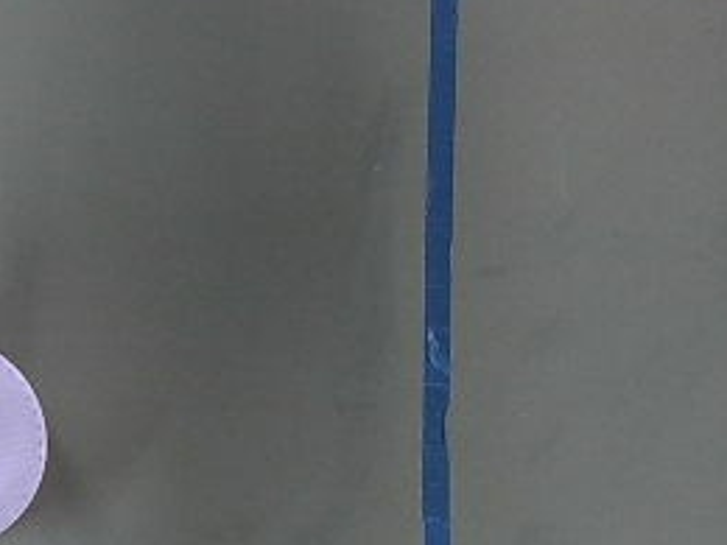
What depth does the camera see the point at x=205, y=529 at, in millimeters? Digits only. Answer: 485
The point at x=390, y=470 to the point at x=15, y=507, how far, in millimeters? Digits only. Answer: 139
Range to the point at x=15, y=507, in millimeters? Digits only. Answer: 461
